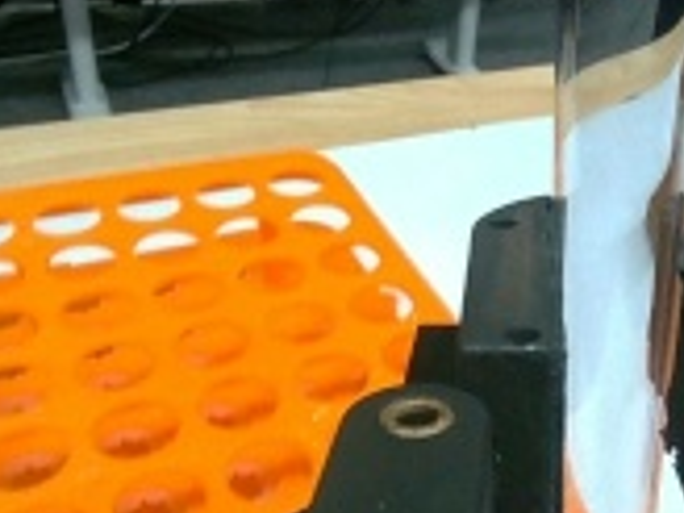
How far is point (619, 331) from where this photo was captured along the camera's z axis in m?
0.080

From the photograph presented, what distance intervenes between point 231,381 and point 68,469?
0.130ft

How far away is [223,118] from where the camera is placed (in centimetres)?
48.2

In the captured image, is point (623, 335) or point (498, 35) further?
point (498, 35)

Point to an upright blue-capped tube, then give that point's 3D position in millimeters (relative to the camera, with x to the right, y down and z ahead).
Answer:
(631,164), at (24, -8, 72)

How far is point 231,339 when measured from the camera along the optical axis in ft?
0.779

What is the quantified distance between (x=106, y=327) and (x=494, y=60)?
194.4cm

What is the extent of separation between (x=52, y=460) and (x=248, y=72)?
1817 mm

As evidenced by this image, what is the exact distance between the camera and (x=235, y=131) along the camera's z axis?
0.471m

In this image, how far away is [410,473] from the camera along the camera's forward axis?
2.61 inches

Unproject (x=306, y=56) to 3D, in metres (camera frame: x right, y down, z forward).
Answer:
(-0.070, -0.441, 2.052)

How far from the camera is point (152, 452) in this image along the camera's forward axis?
8.17 inches

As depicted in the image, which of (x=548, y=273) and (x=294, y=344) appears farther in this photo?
(x=294, y=344)

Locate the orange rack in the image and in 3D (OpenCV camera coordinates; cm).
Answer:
[127,373], at (-4.9, 2.8, 22.8)

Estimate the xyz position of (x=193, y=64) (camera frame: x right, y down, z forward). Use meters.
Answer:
(-0.295, -0.399, 1.978)

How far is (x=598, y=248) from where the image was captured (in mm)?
77

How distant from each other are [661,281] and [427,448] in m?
0.027

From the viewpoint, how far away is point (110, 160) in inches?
17.46

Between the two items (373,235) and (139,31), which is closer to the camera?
(373,235)
